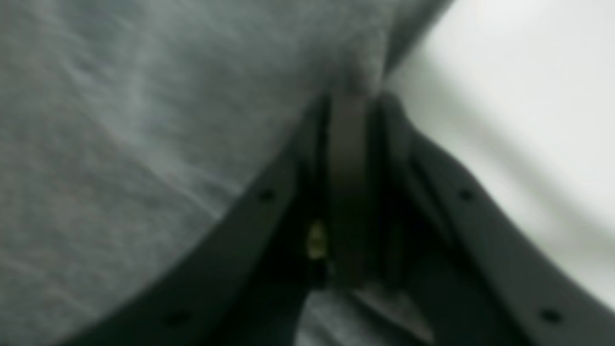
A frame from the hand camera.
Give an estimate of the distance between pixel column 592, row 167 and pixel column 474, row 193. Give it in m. ~0.043m
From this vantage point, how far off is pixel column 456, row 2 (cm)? Depth: 10.6cm.
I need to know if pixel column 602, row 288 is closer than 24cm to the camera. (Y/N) Y.
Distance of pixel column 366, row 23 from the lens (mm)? 110mm.
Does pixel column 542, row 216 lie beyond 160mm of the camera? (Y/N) N.
